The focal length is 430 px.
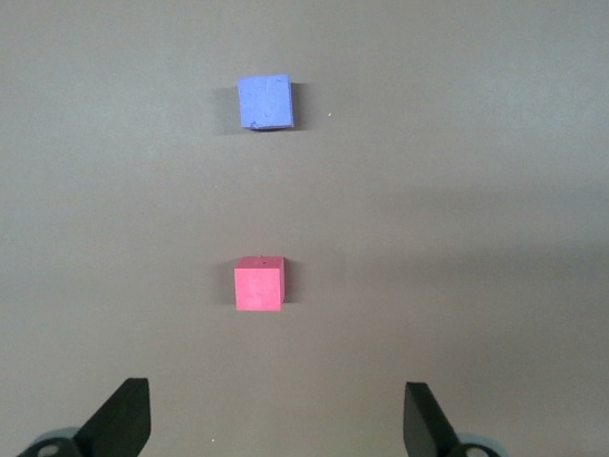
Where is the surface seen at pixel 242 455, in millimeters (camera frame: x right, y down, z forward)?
(-99, 363, 675)

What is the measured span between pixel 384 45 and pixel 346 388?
488 millimetres

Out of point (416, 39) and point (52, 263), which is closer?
point (416, 39)

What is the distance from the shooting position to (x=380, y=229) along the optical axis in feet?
1.977

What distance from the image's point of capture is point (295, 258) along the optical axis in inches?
24.17

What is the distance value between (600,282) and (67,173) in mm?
767

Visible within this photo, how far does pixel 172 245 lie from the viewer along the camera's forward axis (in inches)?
24.25

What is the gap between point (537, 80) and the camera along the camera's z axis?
22.12 inches

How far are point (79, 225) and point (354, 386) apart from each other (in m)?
0.466

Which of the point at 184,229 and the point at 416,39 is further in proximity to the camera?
the point at 184,229

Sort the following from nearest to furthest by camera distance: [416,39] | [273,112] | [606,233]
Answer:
[273,112]
[416,39]
[606,233]

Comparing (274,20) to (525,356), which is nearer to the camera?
(274,20)

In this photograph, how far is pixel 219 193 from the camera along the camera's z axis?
23.65 inches

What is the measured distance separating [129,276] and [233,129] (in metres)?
0.262

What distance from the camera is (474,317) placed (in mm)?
621

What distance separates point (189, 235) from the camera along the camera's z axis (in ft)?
2.011

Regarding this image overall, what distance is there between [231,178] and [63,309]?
325mm

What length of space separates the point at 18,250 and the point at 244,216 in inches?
13.30

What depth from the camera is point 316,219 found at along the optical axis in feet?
1.979

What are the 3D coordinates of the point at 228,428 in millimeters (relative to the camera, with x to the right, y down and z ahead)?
(-120, 315, 667)

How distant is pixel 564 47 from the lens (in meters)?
0.554

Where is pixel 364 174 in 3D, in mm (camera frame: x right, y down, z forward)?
(81, -73, 590)

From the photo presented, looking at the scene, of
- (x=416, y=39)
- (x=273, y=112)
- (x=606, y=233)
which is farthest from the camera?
(x=606, y=233)
